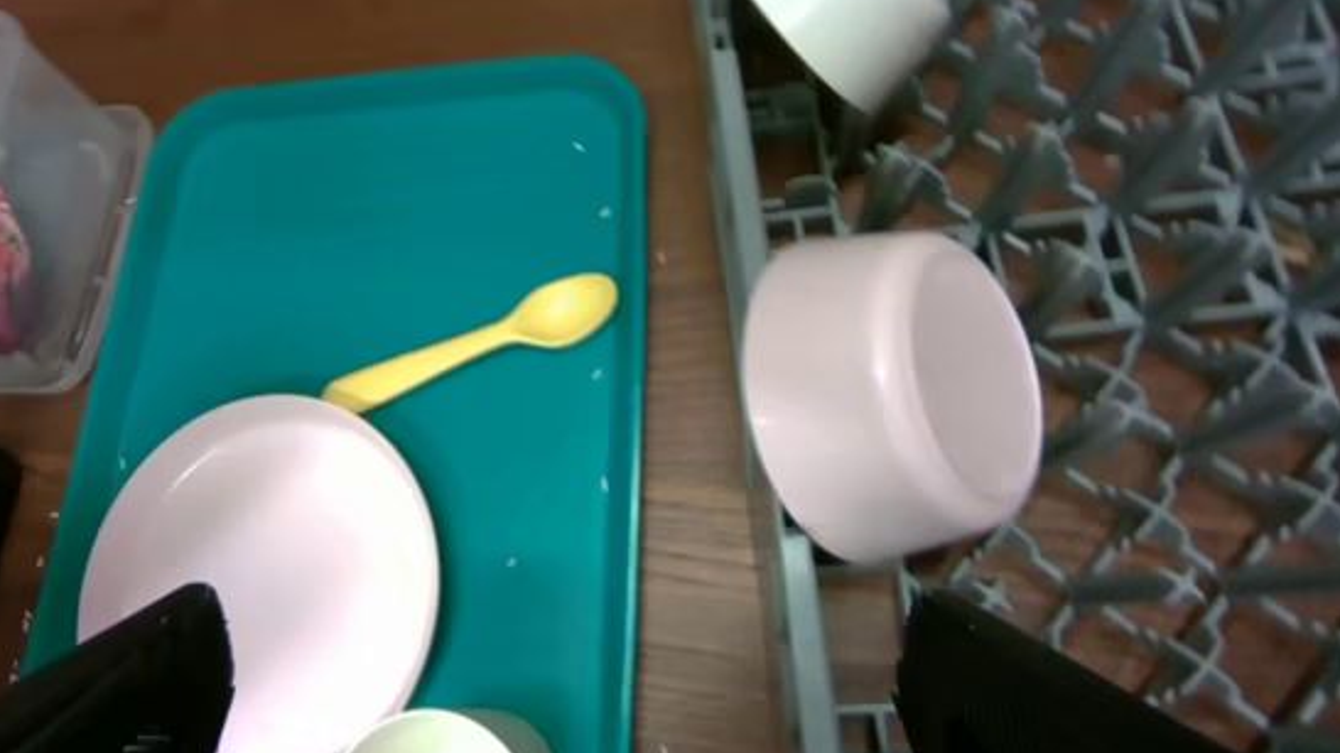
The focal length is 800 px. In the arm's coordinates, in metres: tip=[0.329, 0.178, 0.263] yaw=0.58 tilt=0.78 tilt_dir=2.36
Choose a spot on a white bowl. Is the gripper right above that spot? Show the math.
White bowl: at (894, 403)
Where the gripper would land: (691, 615)
Offset right in the picture ≈ 0.069 m
Offset up in the picture ≈ 0.060 m
Picture right, in the arm's axes = (cos(yaw), sin(yaw)) = (cos(0.58), sin(0.58)) = (0.836, 0.548)
Picture up, in the arm's axes = (-sin(yaw), cos(yaw)) = (-0.548, 0.836)
Move = offset right × picture right + offset up × picture up = 0.069 × (0.836, 0.548) + 0.060 × (-0.548, 0.836) = (0.025, 0.088) m
New position = tip + move = (0.329, 0.178) + (0.025, 0.088) = (0.354, 0.266) m
Length of the move = √(0.025² + 0.088²) = 0.091 m
Lined up (within 0.02 m)? 0.091 ≥ 0.02, so no
